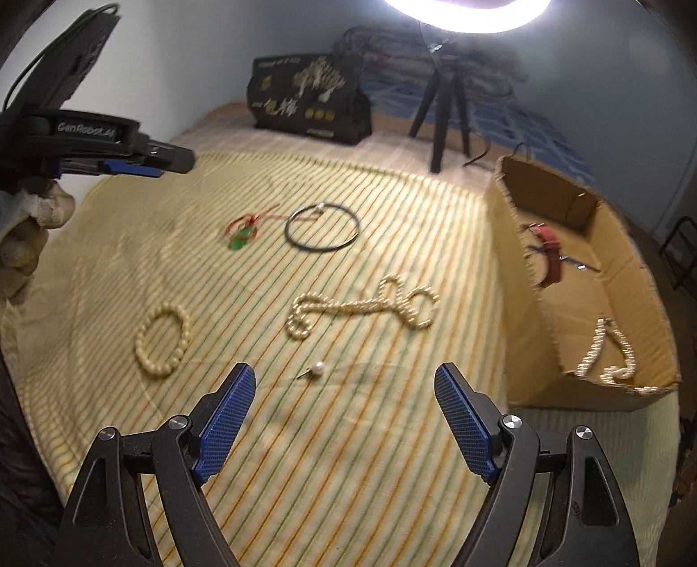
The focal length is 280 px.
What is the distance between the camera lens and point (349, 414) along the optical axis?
15.0 cm

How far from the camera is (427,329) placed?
18.6 cm

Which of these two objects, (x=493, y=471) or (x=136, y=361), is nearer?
(x=493, y=471)

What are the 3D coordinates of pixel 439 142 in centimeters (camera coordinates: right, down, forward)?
(12.7, -19.7, 33.5)

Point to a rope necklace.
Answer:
[611, 355]

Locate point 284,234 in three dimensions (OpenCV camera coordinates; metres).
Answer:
(-0.059, -0.045, 0.247)

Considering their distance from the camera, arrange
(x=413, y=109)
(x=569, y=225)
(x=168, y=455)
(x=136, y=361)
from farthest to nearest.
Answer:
(x=413, y=109) > (x=569, y=225) > (x=136, y=361) > (x=168, y=455)

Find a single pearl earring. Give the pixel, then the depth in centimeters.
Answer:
(316, 369), 16.4 centimeters

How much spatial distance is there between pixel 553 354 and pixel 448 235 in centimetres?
16.4

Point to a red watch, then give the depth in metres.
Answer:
[549, 251], 0.164 metres

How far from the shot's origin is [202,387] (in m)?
0.155

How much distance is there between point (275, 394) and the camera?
0.156m

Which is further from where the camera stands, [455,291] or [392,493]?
[455,291]

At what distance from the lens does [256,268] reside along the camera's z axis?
22.0cm

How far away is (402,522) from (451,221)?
0.857 ft

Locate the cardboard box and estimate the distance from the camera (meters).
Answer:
(573, 375), 0.095 meters

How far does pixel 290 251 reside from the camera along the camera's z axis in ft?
0.764

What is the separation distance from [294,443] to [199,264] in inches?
6.85

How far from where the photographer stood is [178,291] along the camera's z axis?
0.205 m

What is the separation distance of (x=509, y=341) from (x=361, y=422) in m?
0.116

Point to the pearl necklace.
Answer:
(364, 306)

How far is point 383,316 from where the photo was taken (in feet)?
0.631
